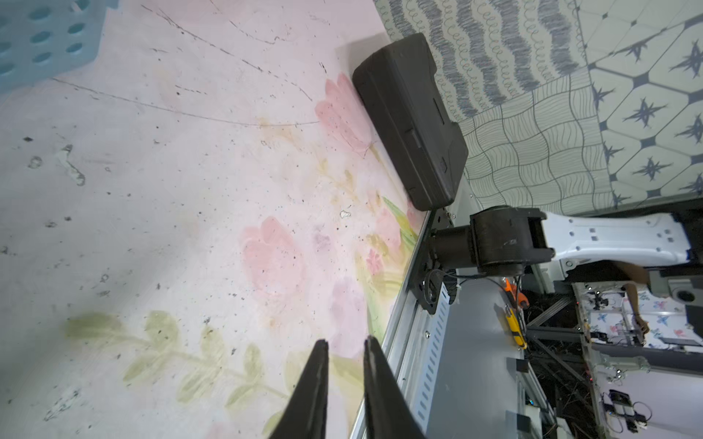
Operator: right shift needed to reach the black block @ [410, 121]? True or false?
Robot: true
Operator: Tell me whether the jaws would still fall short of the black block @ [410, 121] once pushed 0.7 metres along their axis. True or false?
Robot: false
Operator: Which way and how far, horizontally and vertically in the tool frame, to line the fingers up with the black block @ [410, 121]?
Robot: right by 0.088 metres / up by 0.041 metres
